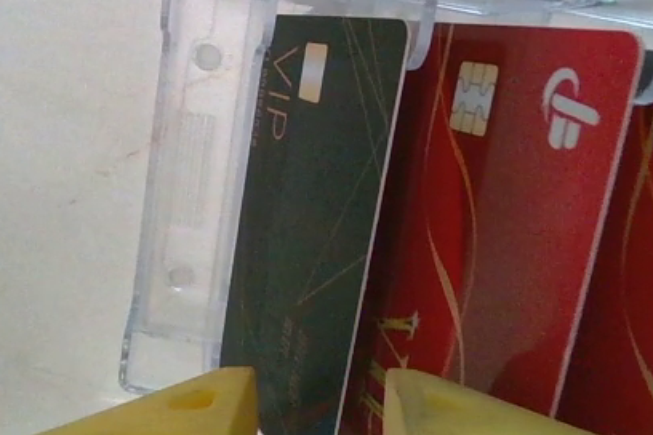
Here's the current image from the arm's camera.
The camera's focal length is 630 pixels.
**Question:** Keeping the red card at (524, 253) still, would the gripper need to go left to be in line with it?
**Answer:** No

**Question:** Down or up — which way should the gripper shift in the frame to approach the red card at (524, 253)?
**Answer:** Up

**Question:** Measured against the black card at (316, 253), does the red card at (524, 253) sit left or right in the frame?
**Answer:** Right

